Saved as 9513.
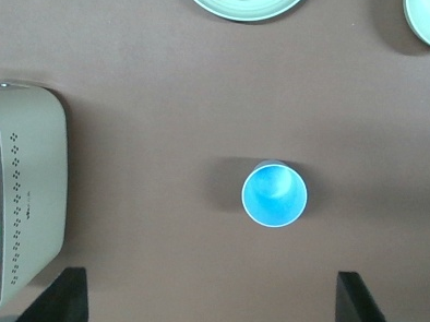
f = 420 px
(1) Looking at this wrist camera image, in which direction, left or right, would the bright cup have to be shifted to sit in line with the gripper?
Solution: left
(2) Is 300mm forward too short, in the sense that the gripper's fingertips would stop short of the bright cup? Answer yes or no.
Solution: yes
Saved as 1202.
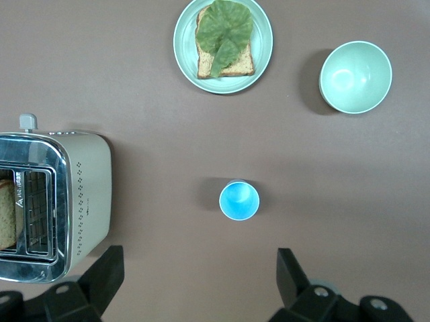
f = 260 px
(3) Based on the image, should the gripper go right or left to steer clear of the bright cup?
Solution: left
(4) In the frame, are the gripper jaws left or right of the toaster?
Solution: right
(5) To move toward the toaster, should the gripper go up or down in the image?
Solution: up
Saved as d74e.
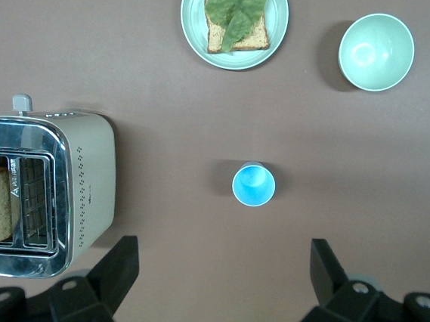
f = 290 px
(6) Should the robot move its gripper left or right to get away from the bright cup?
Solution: left
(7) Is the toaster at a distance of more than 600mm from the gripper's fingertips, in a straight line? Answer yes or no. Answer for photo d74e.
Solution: no
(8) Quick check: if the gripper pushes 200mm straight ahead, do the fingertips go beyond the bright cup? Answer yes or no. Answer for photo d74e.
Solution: no
